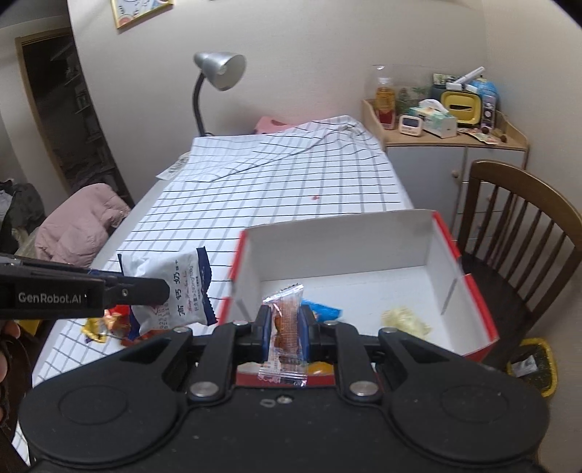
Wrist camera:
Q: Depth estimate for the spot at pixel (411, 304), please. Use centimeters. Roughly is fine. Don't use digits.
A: Thirty-six centimetres.
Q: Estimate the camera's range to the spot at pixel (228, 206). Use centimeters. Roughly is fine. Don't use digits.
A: Sixty-six centimetres.
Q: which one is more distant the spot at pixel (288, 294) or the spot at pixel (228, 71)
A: The spot at pixel (228, 71).
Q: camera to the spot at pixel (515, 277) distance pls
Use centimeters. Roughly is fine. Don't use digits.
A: Sixty-seven centimetres.
